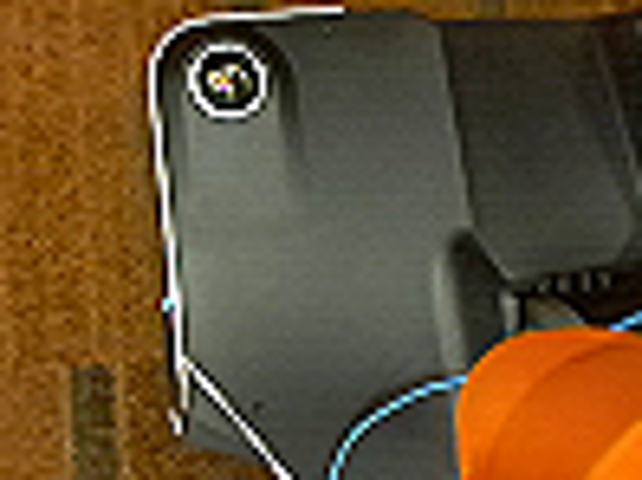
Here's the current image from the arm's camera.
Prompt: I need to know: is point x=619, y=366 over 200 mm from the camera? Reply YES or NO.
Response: NO

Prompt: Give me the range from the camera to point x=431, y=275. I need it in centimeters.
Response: 44.0 cm

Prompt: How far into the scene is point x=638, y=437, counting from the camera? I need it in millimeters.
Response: 105 mm

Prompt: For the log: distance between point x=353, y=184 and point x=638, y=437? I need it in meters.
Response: 0.342 m

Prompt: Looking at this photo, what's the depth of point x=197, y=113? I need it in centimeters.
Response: 42.2 cm

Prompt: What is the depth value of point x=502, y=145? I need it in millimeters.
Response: 480 mm

